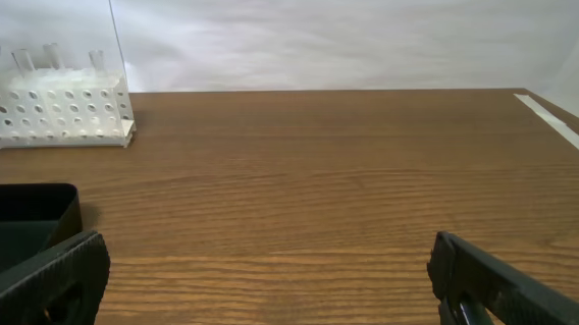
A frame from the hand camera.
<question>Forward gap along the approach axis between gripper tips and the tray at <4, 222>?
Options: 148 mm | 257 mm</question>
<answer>148 mm</answer>
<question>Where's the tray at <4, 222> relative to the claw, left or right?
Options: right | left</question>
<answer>left</answer>
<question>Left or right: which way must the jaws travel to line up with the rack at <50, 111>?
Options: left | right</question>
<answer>left</answer>
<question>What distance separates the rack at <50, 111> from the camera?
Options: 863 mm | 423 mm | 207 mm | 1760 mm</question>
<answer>423 mm</answer>
